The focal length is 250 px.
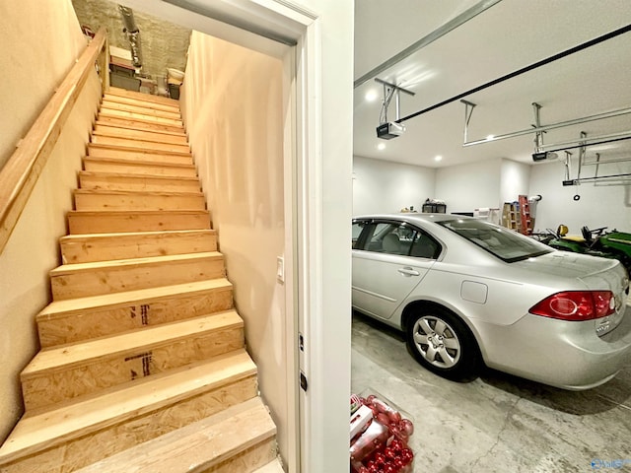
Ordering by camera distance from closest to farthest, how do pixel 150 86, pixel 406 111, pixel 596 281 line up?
1. pixel 596 281
2. pixel 406 111
3. pixel 150 86

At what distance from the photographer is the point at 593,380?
1.46m

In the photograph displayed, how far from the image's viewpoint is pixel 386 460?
4.15ft

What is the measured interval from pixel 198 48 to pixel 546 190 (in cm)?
955

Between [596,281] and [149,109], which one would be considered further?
[149,109]

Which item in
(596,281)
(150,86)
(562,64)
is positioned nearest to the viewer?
(596,281)

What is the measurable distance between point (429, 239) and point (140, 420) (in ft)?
7.38

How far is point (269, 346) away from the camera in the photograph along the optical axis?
4.29ft

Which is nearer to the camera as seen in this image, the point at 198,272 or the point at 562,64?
the point at 198,272

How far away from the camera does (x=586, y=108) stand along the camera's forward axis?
360cm

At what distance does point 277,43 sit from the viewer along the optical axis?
82 centimetres

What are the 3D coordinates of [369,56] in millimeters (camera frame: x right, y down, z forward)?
(530, -1776, 2439)

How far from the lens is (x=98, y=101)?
351 cm

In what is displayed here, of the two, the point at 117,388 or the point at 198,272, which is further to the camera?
the point at 198,272

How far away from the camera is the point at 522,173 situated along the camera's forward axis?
739 centimetres

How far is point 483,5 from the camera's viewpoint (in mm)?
1690

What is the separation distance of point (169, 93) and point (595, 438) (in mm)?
7743

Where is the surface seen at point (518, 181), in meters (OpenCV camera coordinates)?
(5.96, -1.61, 7.27)

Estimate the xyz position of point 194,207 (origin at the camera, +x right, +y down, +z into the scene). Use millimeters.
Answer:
(-1276, -307, 2611)

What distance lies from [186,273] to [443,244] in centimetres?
205

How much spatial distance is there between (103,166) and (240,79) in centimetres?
201

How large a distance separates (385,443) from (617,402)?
1.73m

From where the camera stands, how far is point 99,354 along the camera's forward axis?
127cm
